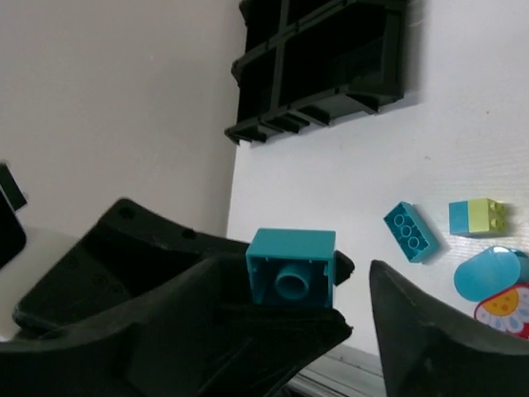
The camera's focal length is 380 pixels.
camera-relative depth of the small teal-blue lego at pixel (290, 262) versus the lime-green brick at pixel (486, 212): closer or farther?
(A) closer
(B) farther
A
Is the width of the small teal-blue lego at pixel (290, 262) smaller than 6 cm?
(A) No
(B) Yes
B
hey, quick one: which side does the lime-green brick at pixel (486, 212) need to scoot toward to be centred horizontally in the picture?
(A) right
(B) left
B
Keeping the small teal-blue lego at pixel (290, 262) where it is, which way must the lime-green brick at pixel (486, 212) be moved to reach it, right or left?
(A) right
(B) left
B
